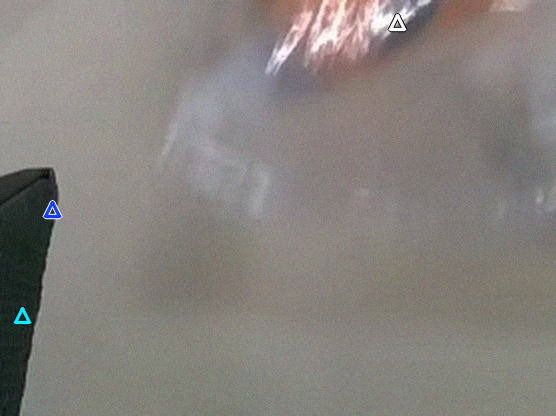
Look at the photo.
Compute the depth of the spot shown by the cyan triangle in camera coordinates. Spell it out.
nine centimetres

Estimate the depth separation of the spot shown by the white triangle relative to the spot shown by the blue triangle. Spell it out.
ten centimetres

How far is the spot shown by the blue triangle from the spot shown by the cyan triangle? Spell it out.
two centimetres

